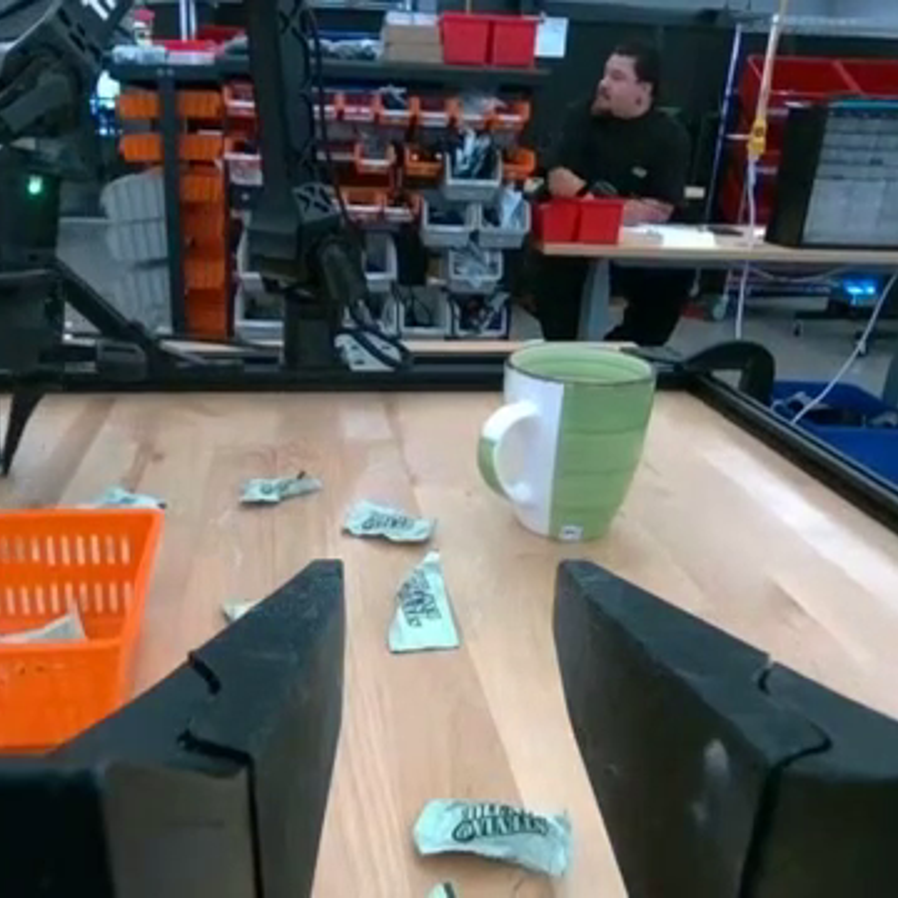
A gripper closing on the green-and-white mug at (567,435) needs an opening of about 8.9cm.
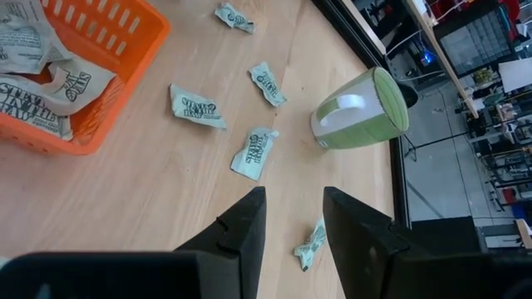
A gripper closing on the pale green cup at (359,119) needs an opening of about 7.9cm.
